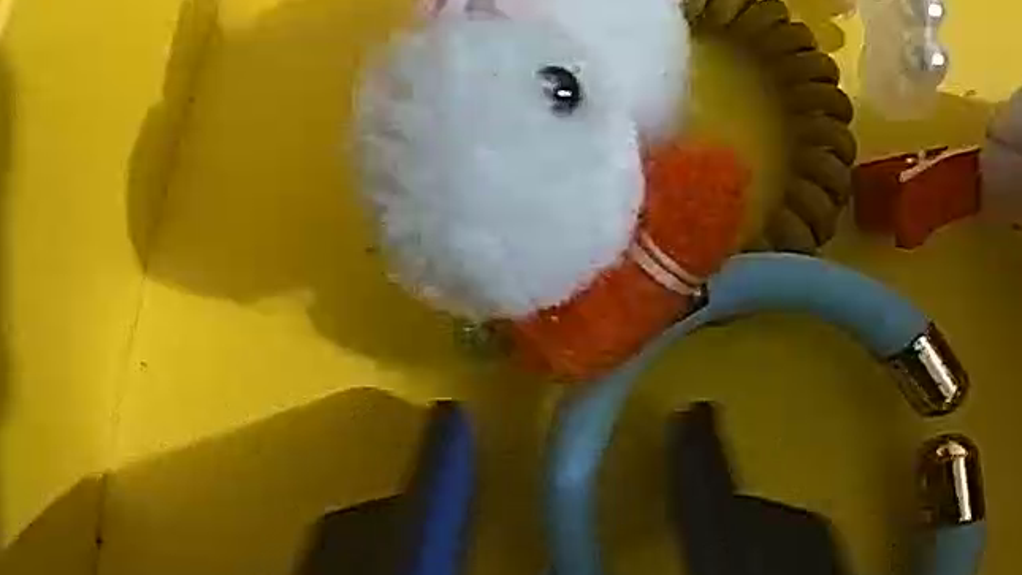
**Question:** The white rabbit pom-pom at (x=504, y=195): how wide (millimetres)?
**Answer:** 25

